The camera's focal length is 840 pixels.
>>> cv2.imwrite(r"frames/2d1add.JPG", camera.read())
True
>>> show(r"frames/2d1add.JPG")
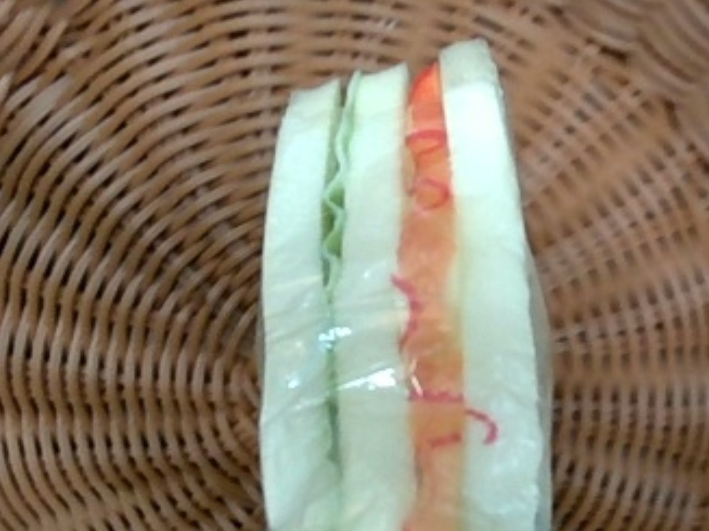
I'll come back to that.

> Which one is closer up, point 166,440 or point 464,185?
Point 464,185.
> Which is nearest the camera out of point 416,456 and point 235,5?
Point 416,456.
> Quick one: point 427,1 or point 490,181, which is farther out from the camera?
Point 427,1.
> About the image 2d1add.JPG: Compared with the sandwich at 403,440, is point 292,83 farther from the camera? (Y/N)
Y.
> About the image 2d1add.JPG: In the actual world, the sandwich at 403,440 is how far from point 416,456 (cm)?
0.3 cm.
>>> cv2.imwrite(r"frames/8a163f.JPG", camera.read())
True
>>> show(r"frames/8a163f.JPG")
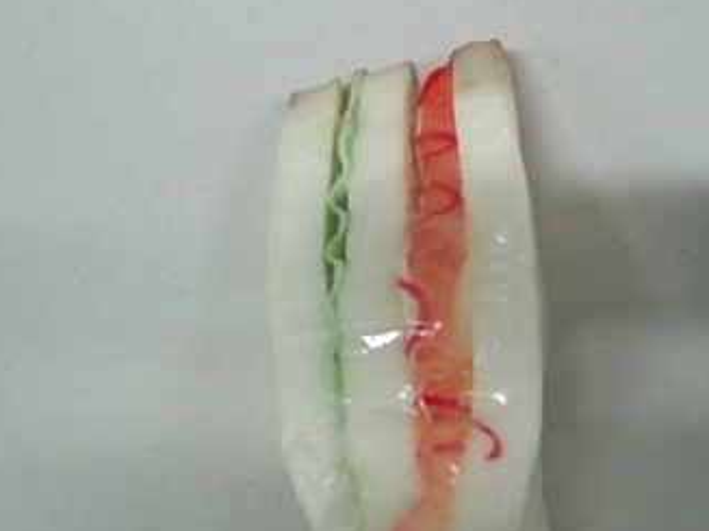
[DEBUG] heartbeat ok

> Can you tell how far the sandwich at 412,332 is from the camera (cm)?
14.7 cm.
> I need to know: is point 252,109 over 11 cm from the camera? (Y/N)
Y.
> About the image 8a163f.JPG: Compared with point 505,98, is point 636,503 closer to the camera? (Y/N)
N.
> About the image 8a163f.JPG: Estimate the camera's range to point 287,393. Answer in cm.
14.9 cm.
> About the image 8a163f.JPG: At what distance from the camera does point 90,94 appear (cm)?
20.8 cm.
